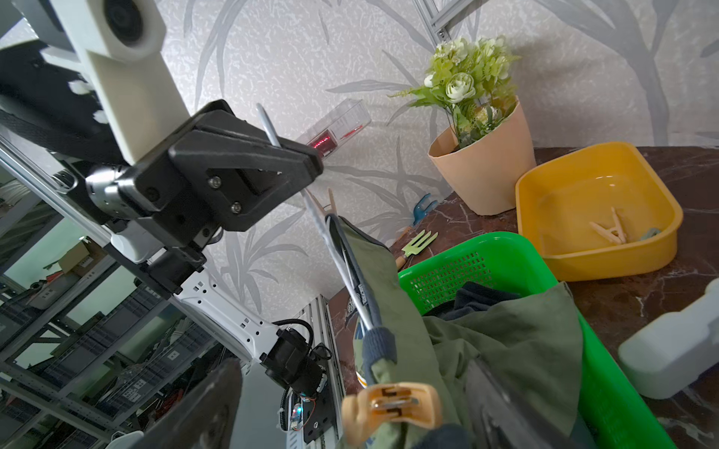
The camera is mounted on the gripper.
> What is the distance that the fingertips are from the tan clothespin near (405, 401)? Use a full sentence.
The distance separating the tan clothespin near (405, 401) from the fingertips is 2.7 cm.
